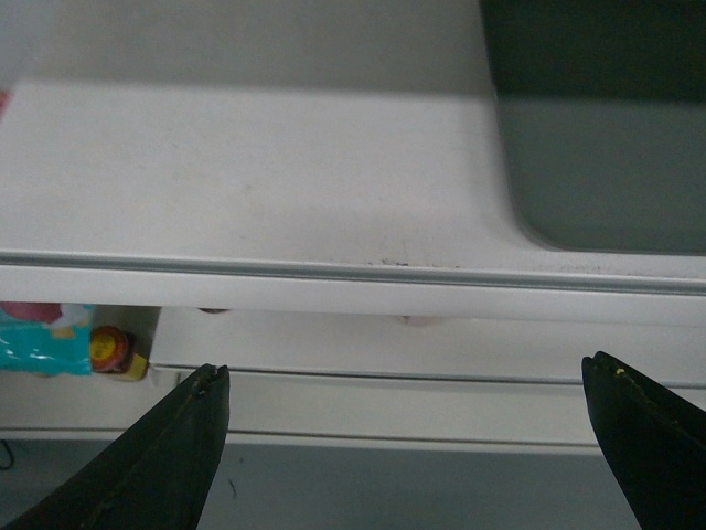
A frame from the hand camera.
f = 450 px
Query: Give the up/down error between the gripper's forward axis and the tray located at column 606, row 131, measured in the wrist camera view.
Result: Up 0.2 in.
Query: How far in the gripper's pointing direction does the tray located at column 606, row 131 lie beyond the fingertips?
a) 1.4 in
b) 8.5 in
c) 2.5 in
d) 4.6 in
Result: b
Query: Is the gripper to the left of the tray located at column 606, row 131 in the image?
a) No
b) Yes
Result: b
